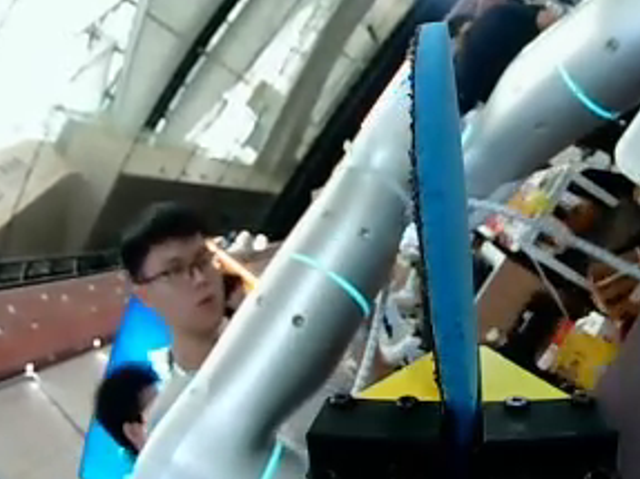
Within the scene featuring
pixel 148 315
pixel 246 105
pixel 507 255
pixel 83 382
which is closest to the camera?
pixel 148 315

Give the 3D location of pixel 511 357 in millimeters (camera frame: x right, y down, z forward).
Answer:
(1026, 685, 2411)

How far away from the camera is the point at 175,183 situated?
626.0cm

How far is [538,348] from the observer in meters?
2.20

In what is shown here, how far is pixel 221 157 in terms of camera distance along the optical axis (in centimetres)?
680.8

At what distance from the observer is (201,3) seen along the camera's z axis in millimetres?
5109

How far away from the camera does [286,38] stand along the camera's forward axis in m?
6.41

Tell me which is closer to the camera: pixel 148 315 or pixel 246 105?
pixel 148 315

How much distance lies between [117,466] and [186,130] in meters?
5.16

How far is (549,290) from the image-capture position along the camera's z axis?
2.36 m

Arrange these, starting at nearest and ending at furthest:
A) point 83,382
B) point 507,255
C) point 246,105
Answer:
point 507,255 < point 83,382 < point 246,105

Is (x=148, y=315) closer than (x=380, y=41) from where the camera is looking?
Yes

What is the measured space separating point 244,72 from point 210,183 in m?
1.72

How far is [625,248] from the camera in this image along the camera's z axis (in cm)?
193.5

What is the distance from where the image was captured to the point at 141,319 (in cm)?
137.6

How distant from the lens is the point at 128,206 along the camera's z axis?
5696 mm

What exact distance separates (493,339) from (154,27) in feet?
15.51

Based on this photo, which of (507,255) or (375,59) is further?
(375,59)

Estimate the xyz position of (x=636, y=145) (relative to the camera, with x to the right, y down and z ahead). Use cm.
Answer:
(106.8, -30.8, 131.6)

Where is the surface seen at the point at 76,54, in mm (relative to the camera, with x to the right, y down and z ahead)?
(-2652, -1710, 4145)

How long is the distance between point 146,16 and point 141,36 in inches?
9.69

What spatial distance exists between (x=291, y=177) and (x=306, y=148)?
0.54 meters

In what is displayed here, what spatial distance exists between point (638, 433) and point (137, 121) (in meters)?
5.78
